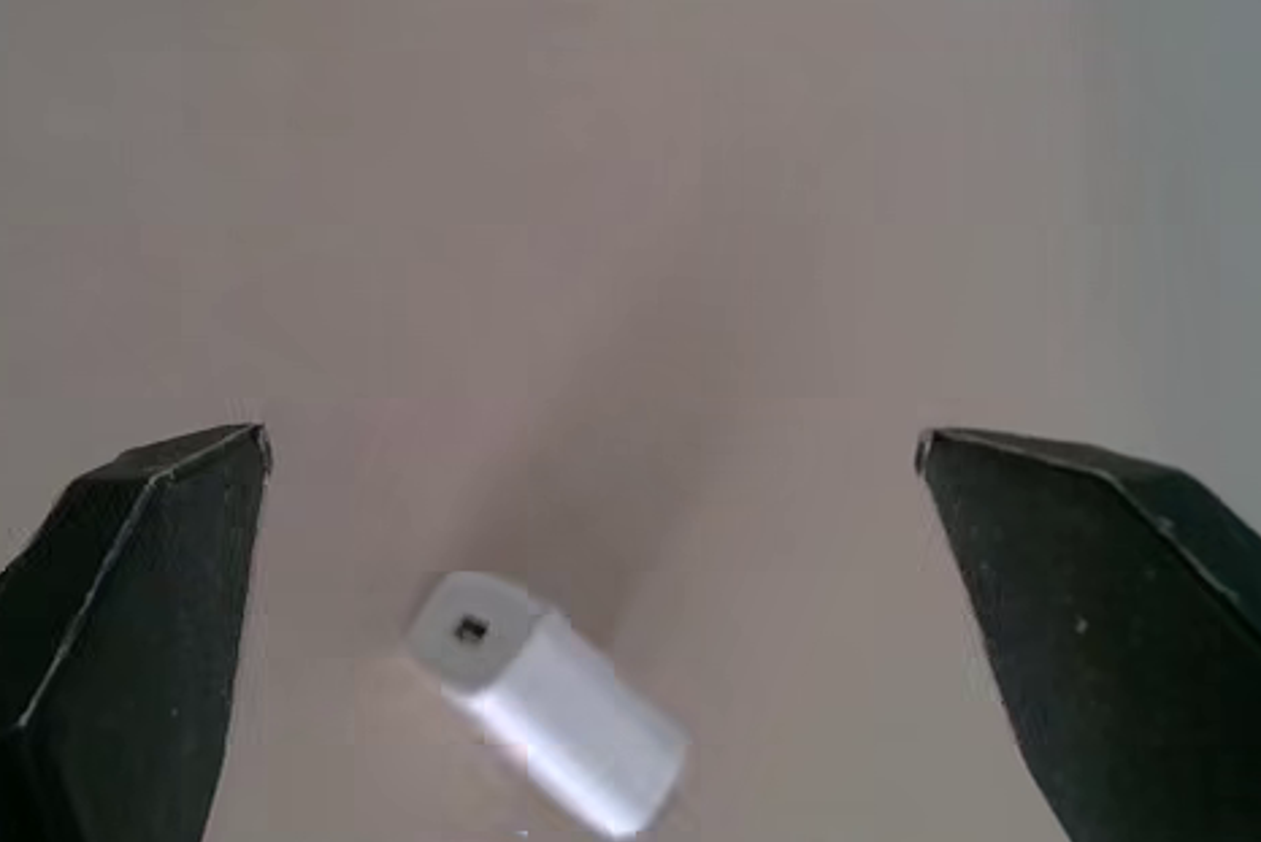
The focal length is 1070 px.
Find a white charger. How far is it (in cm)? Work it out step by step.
Pixel: (550, 702)
Edges: (432, 587), (661, 806)
Span in pixels = √((661 - 432)² + (806 - 587)²) = 317 px
Actual span ≈ 6.7 cm
Depth = focal length × actual span / span in pixels = 1070 × 6.7 / 317 = 22.6 cm
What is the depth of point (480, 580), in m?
0.236
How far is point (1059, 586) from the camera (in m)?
0.080
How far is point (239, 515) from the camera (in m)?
0.098
